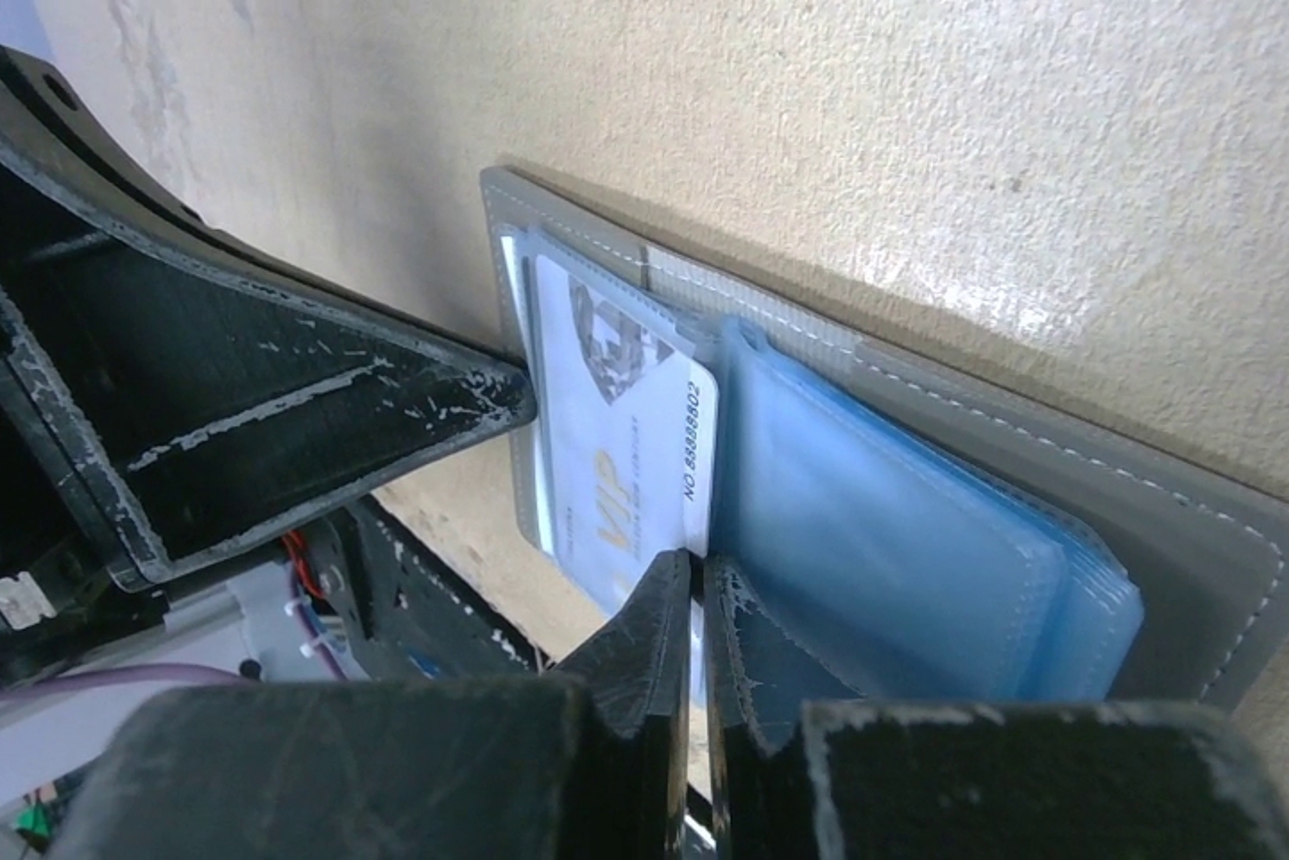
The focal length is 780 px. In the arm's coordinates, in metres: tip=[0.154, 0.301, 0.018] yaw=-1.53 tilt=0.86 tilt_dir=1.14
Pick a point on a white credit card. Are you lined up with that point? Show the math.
White credit card: pixel (607, 448)
Where the gripper would land, going straight down: (745, 552)
Error right in the image ≈ -0.029 m
Error up in the image ≈ 0.016 m
Image right, in the arm's axes = (cos(yaw), sin(yaw)) = (cos(-1.53), sin(-1.53)) = (0.041, -0.999)
Image up, in the arm's axes = (-sin(yaw), cos(yaw)) = (0.999, 0.041)
Move = error right · image right + error up · image up = -0.029 · (0.041, -0.999) + 0.016 · (0.999, 0.041) = (0.015, 0.030) m
Target = tip + move = (0.154, 0.301) + (0.015, 0.030) = (0.169, 0.331) m
Distance to move = √(0.015² + 0.030²) = 0.034 m
Lined up (within 0.02 m)? 0.034 ≥ 0.02, so no
